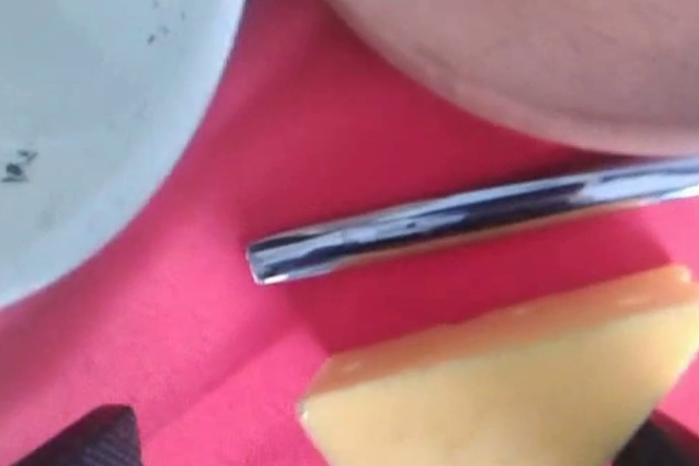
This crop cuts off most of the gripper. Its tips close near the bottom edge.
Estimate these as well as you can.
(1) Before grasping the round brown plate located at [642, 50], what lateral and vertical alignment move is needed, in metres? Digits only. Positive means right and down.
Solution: [+0.046, -0.065]
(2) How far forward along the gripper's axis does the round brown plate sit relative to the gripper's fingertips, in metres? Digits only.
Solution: 0.028
